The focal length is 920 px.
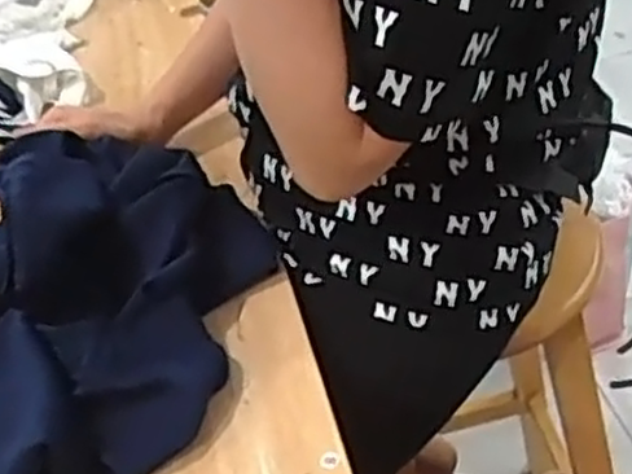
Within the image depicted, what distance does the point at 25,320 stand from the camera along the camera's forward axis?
0.634 m

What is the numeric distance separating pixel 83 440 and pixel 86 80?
46.2 cm

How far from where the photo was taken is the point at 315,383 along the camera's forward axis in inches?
24.44

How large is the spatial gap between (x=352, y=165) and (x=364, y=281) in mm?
177

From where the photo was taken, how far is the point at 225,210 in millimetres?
738

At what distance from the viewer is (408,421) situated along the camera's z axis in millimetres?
695

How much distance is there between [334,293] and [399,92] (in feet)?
0.761

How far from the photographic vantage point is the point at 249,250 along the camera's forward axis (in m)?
0.718

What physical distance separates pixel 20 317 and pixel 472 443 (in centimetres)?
97.7

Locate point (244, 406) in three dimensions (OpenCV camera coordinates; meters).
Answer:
(-0.046, 0.113, 0.621)

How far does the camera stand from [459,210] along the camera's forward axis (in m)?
0.653

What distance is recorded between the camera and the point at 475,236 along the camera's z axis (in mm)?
656

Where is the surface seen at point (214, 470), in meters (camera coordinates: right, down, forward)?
(-0.062, 0.147, 0.585)

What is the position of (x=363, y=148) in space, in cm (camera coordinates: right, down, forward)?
(2.7, -4.9, 50.5)

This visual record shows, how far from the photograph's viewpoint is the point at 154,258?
2.127 ft

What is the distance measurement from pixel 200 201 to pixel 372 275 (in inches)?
5.56

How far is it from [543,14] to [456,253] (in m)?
0.180

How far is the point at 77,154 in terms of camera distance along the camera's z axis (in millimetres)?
703
